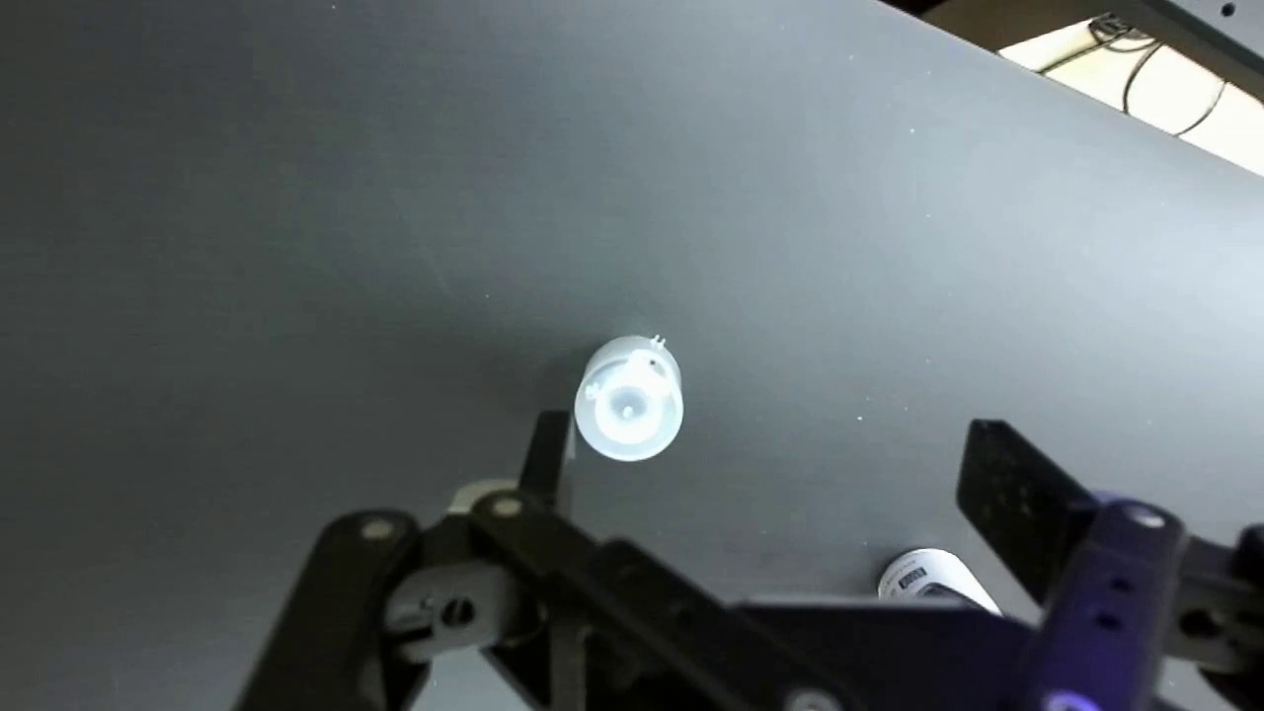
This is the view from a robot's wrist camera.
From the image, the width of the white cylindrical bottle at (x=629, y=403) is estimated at 2 inches.
